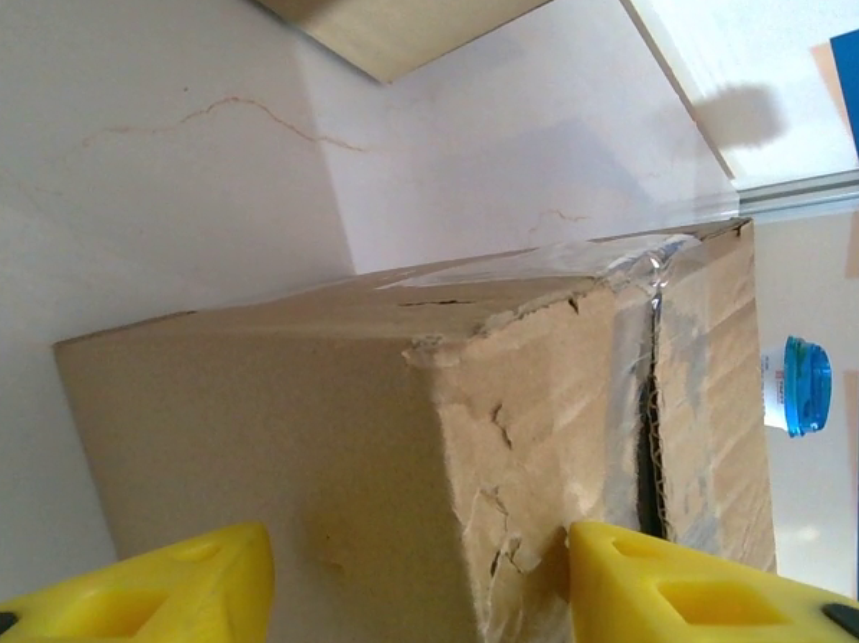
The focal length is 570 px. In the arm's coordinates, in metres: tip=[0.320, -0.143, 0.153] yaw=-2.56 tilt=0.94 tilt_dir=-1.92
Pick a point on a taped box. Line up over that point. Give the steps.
Taped box: pixel (419, 423)
Going straight down, the gripper lands at: (414, 550)
Offset right in the image: about -0.016 m
Offset up in the image: about 0.023 m
Image right, in the arm's axes = (cos(yaw), sin(yaw)) = (cos(-2.56), sin(-2.56)) = (-0.836, -0.549)
Image up, in the arm's axes = (-sin(yaw), cos(yaw)) = (0.549, -0.836)
Move = offset right * image right + offset up * image up = -0.016 * (-0.836, -0.549) + 0.023 * (0.549, -0.836) = (0.026, -0.010) m
Target = tip + move = (0.320, -0.143) + (0.026, -0.010) = (0.346, -0.153) m
Distance to move = sqrt(0.026^2 + (-0.010)^2) = 0.028 m
Lined up before the move (within 0.02 m)? 0.028 >= 0.02, so no
